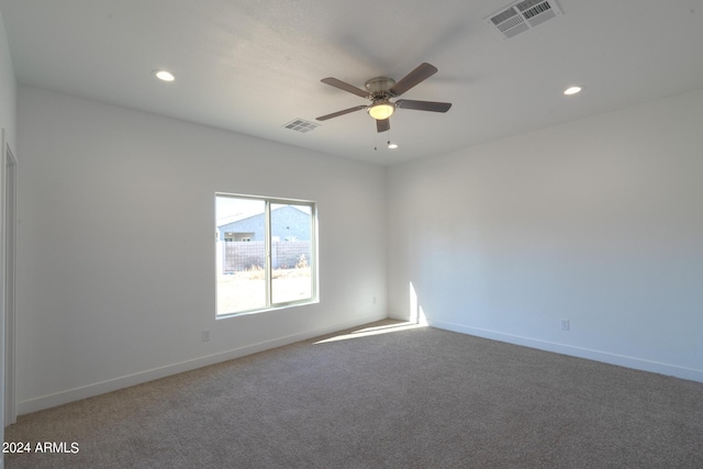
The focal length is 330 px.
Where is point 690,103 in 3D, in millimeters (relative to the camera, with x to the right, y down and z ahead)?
(3310, -1277, 3229)

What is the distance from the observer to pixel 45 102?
293 centimetres

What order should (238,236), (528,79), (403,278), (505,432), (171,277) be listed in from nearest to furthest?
1. (505,432)
2. (528,79)
3. (171,277)
4. (238,236)
5. (403,278)

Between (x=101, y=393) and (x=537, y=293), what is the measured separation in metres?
4.94

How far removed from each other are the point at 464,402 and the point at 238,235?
10.4ft

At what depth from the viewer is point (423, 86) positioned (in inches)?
116

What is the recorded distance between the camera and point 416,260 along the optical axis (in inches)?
221

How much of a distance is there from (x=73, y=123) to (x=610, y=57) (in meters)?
4.64

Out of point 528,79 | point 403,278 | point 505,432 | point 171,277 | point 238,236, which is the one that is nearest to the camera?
point 505,432

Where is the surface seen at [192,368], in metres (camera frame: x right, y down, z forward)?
(-1.78, 1.50, 3.70)

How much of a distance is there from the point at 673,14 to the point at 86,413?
521 centimetres

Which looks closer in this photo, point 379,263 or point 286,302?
point 286,302

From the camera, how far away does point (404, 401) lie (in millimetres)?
2873

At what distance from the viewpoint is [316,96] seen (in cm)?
313

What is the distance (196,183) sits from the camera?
3.80m

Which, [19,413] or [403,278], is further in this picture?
[403,278]

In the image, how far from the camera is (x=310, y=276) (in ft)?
16.5

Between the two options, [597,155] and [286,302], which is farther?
[286,302]

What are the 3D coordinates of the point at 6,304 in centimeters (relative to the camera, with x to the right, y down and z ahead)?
(-270, 55, 258)

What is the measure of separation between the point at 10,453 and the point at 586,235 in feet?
18.1

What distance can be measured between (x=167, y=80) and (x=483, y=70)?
267 centimetres

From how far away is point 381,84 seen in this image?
278 centimetres

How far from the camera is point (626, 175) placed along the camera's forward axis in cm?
360
